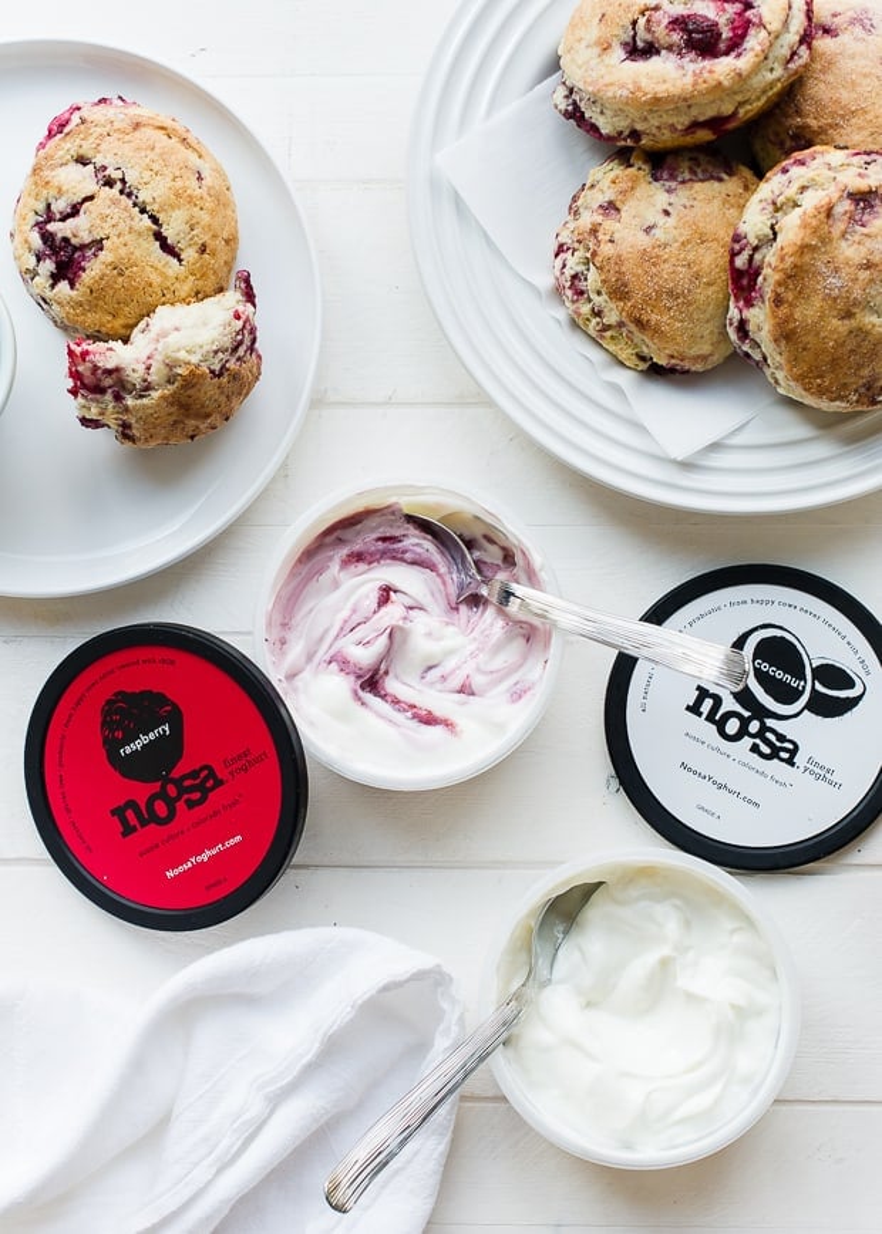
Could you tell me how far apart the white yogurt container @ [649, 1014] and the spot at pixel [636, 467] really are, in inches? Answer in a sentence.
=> distance from the white yogurt container @ [649, 1014] to the spot at pixel [636, 467] is roughly 8.0 in
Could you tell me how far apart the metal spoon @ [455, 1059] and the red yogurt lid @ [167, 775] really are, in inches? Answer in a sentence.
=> distance from the metal spoon @ [455, 1059] to the red yogurt lid @ [167, 775] is roughly 5.9 in
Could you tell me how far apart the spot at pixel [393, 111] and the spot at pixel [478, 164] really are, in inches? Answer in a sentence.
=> distance from the spot at pixel [393, 111] to the spot at pixel [478, 164] is roughly 2.0 in
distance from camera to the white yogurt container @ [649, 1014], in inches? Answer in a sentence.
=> The white yogurt container @ [649, 1014] is at a depth of 27.6 in.
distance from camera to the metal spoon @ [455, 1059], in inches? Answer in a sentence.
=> The depth of the metal spoon @ [455, 1059] is 26.8 in.
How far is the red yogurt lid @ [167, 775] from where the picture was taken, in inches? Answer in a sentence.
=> The red yogurt lid @ [167, 775] is at a depth of 27.9 in.
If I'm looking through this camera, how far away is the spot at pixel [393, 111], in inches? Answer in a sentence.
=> The estimated depth of the spot at pixel [393, 111] from the camera is 28.4 in.
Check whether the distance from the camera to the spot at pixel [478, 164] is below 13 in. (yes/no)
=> No
